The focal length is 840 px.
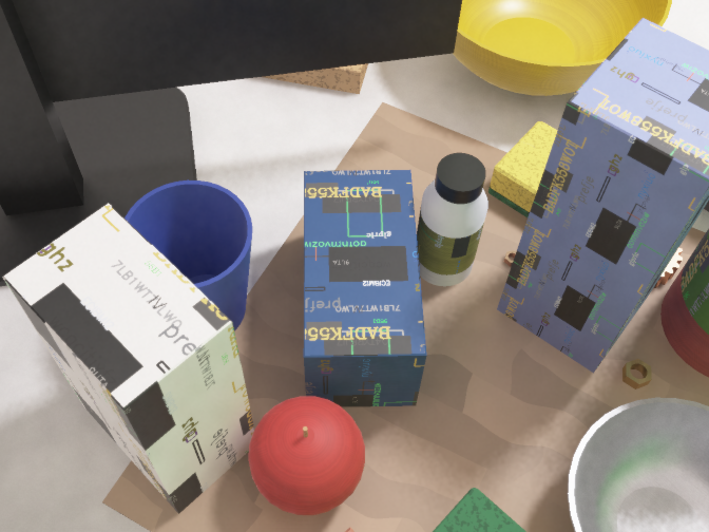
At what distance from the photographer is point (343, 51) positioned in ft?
1.858

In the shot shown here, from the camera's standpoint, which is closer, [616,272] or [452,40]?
[616,272]

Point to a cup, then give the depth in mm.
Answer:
[200, 239], 557 mm

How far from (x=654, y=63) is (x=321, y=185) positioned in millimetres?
213

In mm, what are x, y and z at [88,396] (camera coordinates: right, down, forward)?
(-146, 71, 459)

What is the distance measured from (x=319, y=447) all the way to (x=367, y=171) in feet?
0.604

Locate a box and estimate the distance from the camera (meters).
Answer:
(140, 352), 0.380 meters

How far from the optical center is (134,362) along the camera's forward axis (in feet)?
1.237

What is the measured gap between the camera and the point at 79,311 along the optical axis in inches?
15.36

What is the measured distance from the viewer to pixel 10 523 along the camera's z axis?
0.497m

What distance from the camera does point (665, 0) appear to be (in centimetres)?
64.7

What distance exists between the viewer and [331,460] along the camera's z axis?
1.512 feet

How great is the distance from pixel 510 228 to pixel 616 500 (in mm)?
205

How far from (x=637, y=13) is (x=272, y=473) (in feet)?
1.555

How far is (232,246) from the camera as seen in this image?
21.63 inches

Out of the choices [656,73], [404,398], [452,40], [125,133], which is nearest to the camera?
[656,73]

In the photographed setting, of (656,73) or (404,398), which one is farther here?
(404,398)

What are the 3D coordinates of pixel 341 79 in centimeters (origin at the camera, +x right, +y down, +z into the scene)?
(-1.1, -14.9, 67.6)

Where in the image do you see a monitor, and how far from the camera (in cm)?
(109, 137), 64.3 cm

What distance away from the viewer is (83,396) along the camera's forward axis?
481 millimetres

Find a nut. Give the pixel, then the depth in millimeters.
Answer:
[639,367], 555 millimeters
